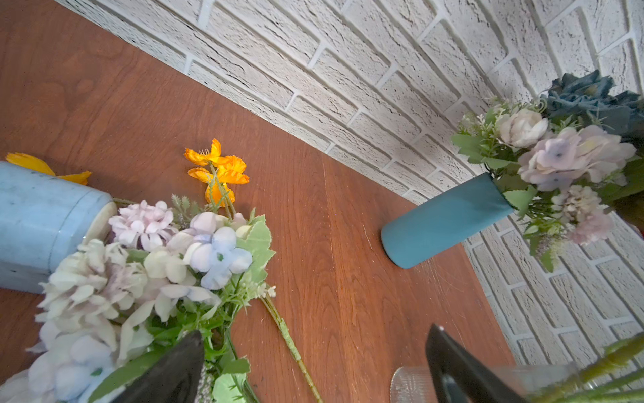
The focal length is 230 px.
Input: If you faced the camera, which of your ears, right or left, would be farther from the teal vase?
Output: Right
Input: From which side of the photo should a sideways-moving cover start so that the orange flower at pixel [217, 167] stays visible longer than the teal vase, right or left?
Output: Right
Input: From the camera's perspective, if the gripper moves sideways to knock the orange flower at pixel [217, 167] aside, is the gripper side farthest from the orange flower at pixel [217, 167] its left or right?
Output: Right
